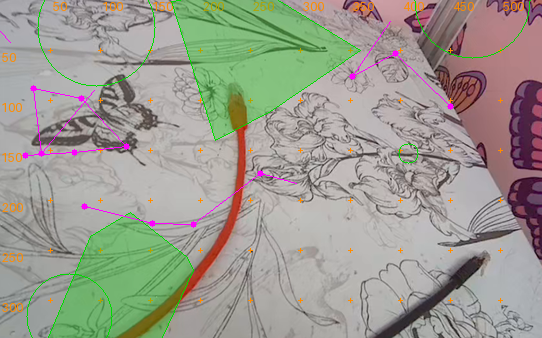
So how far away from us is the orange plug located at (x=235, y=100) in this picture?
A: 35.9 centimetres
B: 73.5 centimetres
A: 35.9 centimetres
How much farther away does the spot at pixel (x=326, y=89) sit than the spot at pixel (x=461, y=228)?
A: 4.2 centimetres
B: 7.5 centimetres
B: 7.5 centimetres
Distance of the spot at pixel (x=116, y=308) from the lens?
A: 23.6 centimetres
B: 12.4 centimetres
A: 23.6 centimetres
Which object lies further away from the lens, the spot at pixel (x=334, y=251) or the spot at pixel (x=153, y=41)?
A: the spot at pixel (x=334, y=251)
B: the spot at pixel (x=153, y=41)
B: the spot at pixel (x=153, y=41)
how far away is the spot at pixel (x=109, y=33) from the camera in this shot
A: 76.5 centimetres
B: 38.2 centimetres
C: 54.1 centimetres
B: 38.2 centimetres
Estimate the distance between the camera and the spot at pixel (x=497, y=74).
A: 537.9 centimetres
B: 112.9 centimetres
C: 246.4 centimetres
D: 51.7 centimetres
D: 51.7 centimetres
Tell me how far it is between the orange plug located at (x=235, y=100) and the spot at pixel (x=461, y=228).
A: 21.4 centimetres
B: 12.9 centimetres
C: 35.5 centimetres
A: 21.4 centimetres
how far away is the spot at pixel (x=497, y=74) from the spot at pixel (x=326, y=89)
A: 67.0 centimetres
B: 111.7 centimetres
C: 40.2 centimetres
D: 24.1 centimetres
D: 24.1 centimetres
